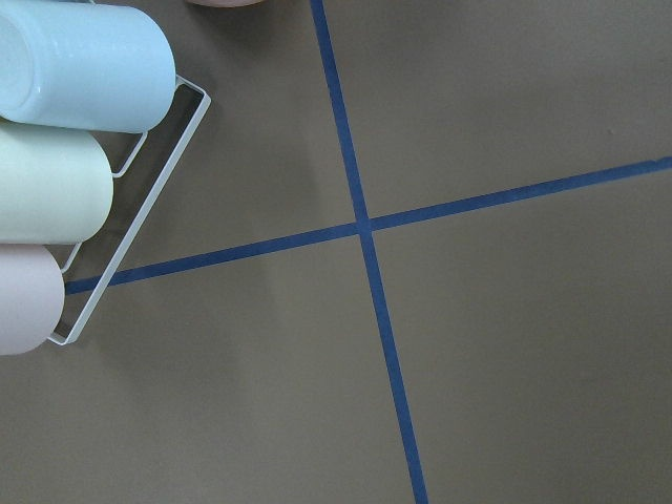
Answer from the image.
Query: How far off is the spot at pixel column 573, row 395 from whoever took this picture?
(A) 102.7 centimetres
(B) 38.3 centimetres
(C) 62.7 centimetres
Result: B
Query: Checking: how far is the spot at pixel column 59, row 390 from my camera right now?
(A) 27.4 centimetres
(B) 39.6 centimetres
Result: B
Query: If I'm looking through this camera, how far away is the spot at pixel column 453, row 30?
(A) 39.3 centimetres
(B) 71.0 centimetres
(C) 21.7 centimetres
Result: A
Query: What's the z-distance of the spot at pixel column 434, row 270 from the camera?
(A) 38.9 centimetres
(B) 70.4 centimetres
Result: A
Query: Determine the distance from the spot at pixel column 453, row 30 to the spot at pixel column 308, row 487.
(A) 99.1 centimetres
(B) 61.7 centimetres
(C) 38.4 centimetres
Result: C
